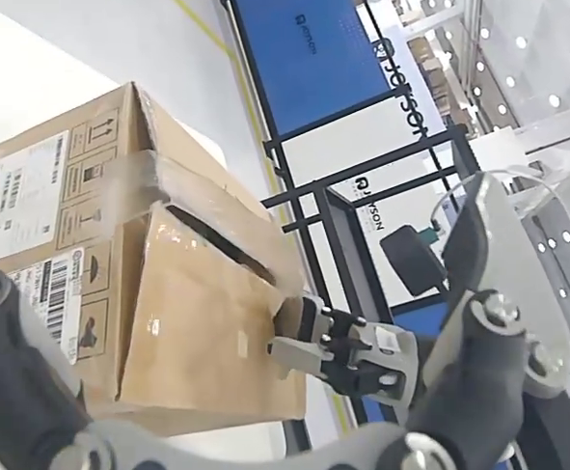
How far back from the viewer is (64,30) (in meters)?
1.577

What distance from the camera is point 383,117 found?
11.005 ft

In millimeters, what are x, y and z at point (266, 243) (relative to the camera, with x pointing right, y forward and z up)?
(-20, 499, -9)

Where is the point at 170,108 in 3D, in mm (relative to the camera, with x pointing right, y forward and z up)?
(-577, 2237, 630)

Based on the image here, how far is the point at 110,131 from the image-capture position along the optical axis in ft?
1.105

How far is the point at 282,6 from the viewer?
3667 mm

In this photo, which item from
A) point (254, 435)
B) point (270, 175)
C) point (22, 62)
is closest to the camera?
point (22, 62)

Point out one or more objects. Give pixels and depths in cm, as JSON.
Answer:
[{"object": "labels", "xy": [21, 191], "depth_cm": 34.9}]

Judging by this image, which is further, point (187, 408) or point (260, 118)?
point (260, 118)

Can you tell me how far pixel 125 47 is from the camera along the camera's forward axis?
77.77 inches

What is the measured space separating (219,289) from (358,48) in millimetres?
3432

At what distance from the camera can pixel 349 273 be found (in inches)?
42.78

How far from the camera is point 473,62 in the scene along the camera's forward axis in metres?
5.801

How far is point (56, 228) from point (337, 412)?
10.240 feet

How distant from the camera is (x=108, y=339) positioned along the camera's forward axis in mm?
271

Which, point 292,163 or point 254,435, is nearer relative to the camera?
point 254,435

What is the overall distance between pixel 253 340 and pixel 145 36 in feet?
7.238

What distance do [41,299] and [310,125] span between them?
3.352m
